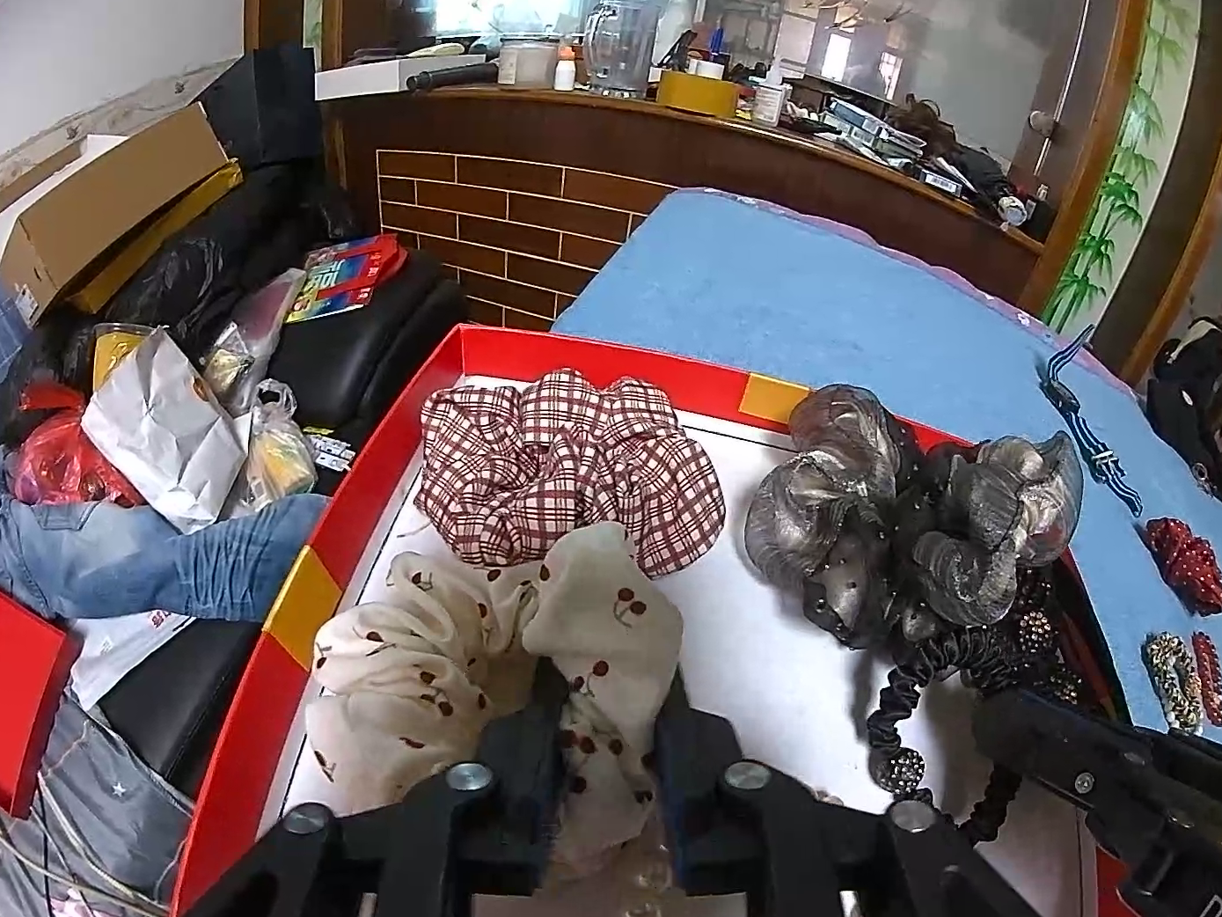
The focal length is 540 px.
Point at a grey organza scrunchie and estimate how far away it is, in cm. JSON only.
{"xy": [896, 506], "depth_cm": 13.6}
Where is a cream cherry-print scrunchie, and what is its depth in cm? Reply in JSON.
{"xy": [439, 649], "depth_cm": 10.6}
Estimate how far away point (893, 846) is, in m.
0.059
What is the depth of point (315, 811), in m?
0.065
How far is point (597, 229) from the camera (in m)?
0.701
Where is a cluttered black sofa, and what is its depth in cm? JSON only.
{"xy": [351, 330], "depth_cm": 67.9}
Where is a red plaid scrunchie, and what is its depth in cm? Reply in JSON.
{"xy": [562, 462], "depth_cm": 14.5}
